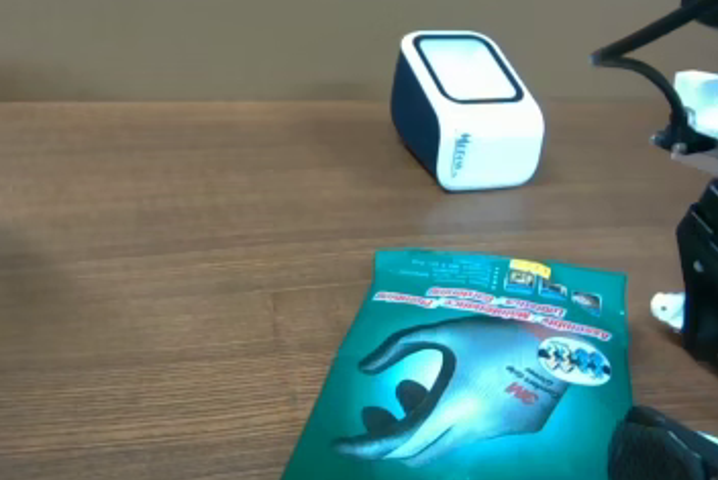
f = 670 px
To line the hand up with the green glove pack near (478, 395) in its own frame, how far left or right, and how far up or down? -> right: 8.9 cm; down: 12.7 cm
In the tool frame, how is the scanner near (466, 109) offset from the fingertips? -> right: 13.7 cm; down: 7.2 cm; forward: 39.4 cm
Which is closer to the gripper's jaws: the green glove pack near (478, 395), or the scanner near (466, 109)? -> the green glove pack
